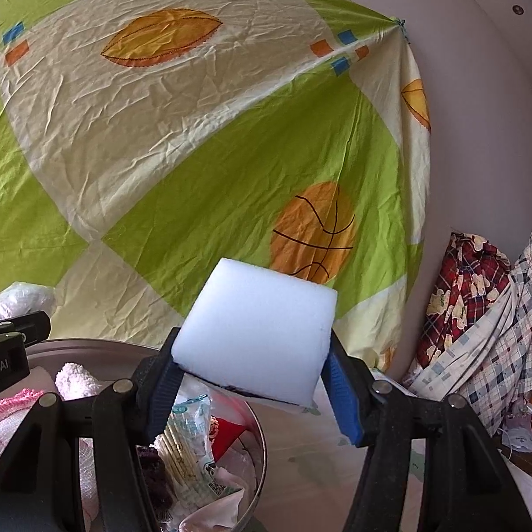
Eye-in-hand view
I'd like to know the width of the white foam sponge block located at x=256, y=330. In cm, please. A rough figure will do. about 6 cm
Tell me the distance between the red-orange patterned cloth located at x=473, y=276 and the white foam sponge block located at x=256, y=330. In cm, please. A rough figure will do. about 63 cm
between the red-orange patterned cloth located at x=473, y=276 and the white foam sponge block located at x=256, y=330 which is further from camera the red-orange patterned cloth
